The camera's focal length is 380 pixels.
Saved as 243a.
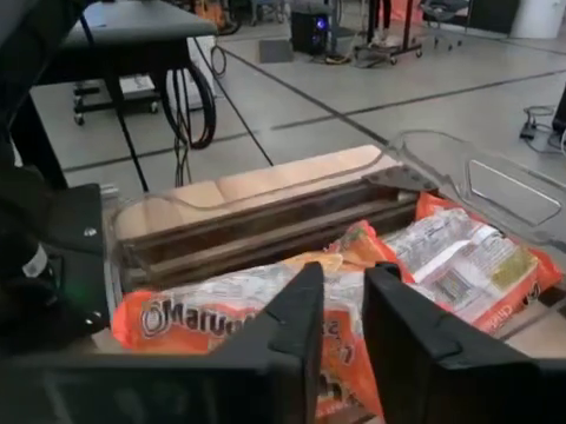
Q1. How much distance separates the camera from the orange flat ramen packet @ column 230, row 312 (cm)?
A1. 12.9 cm

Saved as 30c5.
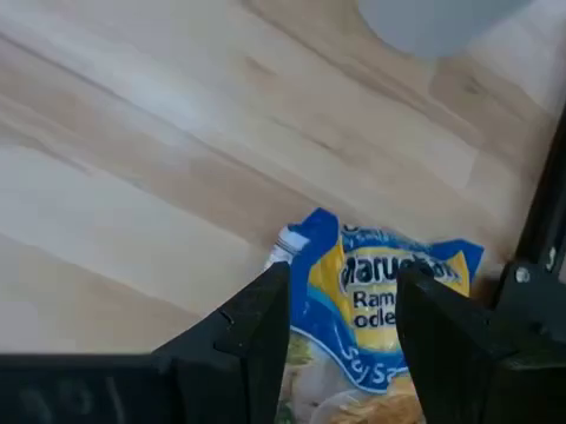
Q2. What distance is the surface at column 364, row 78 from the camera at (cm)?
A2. 20.1 cm

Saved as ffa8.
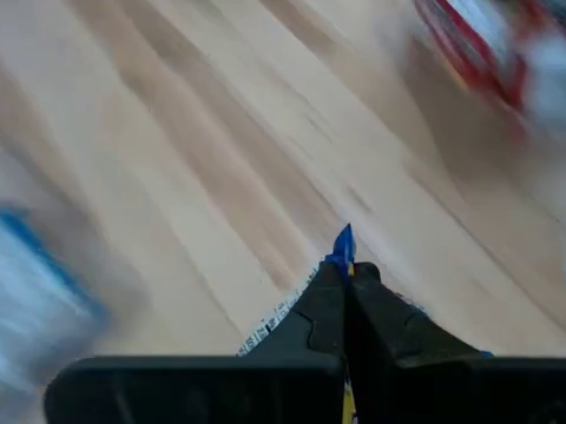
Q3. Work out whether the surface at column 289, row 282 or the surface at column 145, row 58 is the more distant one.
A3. The surface at column 145, row 58

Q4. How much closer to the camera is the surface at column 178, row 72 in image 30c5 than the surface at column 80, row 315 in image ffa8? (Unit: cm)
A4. 10.6 cm

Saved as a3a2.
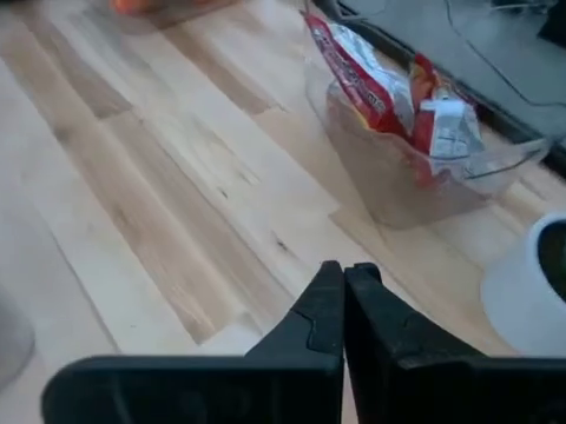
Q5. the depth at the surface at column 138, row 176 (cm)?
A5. 36.6 cm

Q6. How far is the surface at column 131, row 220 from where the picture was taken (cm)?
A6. 33.8 cm

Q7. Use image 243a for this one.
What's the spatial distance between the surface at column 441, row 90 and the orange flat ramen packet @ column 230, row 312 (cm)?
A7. 377.3 cm

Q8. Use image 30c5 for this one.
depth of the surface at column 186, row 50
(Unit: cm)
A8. 18.1 cm

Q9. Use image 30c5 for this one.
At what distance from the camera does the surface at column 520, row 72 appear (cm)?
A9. 22.4 cm

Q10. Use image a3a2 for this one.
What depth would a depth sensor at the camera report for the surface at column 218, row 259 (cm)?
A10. 31.8 cm

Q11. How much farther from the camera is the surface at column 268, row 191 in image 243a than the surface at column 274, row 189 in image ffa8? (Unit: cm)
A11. 6.5 cm

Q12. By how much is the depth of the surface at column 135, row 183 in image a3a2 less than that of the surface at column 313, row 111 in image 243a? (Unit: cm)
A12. 267.3 cm

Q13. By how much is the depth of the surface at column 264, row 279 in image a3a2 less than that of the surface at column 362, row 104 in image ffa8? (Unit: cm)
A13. 5.0 cm

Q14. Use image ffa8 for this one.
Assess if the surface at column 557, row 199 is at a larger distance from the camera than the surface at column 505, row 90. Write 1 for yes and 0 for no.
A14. 1

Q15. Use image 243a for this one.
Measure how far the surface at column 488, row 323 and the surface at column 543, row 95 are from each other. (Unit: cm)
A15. 385.2 cm

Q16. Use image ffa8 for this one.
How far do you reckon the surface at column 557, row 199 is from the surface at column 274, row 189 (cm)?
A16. 24.0 cm

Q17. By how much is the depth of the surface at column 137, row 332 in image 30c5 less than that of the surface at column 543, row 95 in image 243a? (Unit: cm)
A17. 303.4 cm

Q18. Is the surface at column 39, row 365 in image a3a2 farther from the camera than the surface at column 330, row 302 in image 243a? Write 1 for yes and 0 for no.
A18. 1

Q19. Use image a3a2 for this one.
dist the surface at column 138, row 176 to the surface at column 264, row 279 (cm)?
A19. 16.1 cm

